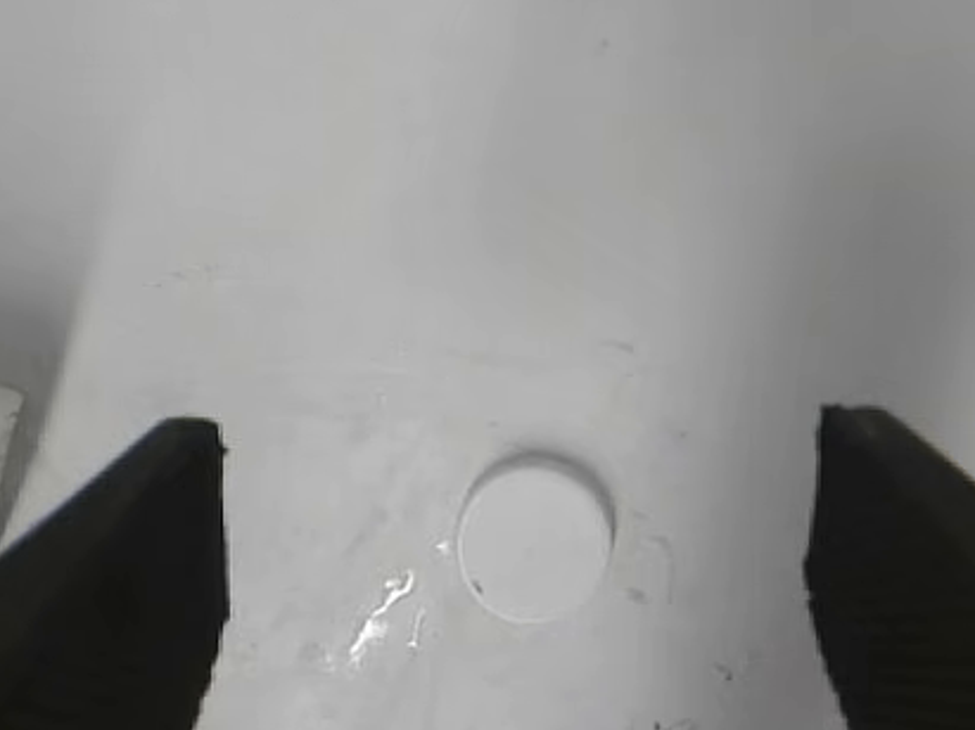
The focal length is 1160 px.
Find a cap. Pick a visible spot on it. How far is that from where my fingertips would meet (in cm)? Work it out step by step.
Where the fingertips would meet: at (521, 499), depth ≈ 12.1 cm
Cap: at (537, 539), depth ≈ 29.3 cm
Forward = object depth - fingertip depth = 29.3 - 12.1 = 17.2 cm
Right of the fingertips ≈ 0.2 cm
Down from the fingertips ≈ 4.6 cm
Distance = sqrt(forward^2 + right^2 + down^2) = sqrt(17.2^2 + 0.2^2 + 4.6^2) = 17.8 cm
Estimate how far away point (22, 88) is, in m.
0.300
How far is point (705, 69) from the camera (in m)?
0.292
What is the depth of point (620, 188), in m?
0.293
